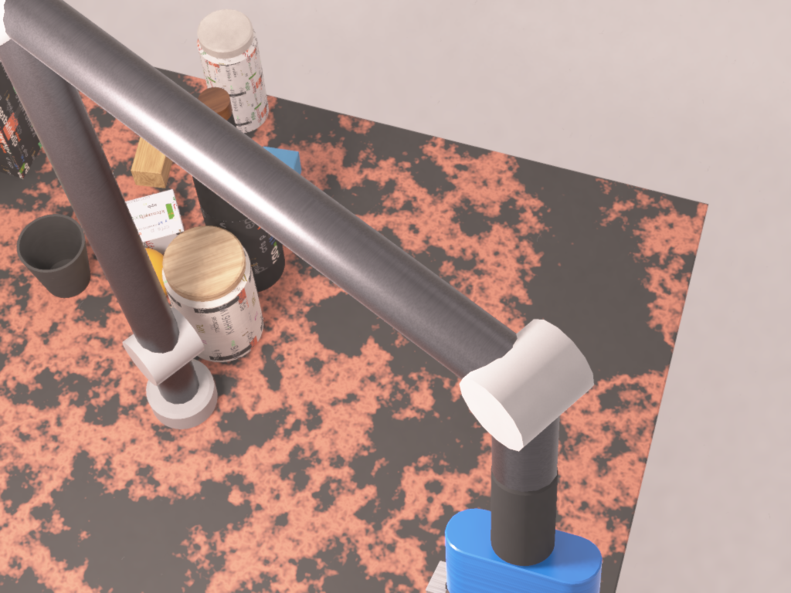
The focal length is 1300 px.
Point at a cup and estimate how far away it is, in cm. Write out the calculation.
Pixel: (56, 251)
Endpoints: (31, 222), (88, 284)
Size in pixels = sqrt((88 - 31)**2 + (284 - 222)**2) = 84 px
Real size ~ 9.1 cm
Distance from the camera = focal length * real size / size in pixels = 1300 * 9.1 / 84 = 140.8 cm
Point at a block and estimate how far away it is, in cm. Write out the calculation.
Pixel: (150, 166)
Endpoints: (133, 159), (169, 169)
Size in pixels = sqrt((169 - 133)**2 + (169 - 159)**2) = 37 px
Real size ~ 4.2 cm
Distance from the camera = focal length * real size / size in pixels = 1300 * 4.2 / 37 = 147.6 cm
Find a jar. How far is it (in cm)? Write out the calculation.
Pixel: (234, 65)
Endpoints: (205, 77), (261, 65)
Size in pixels = sqrt((261 - 205)**2 + (77 - 65)**2) = 57 px
Real size ~ 6.4 cm
Distance from the camera = focal length * real size / size in pixels = 1300 * 6.4 / 57 = 146.0 cm
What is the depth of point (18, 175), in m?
1.518
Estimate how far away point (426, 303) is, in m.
0.767
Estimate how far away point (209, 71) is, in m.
1.449
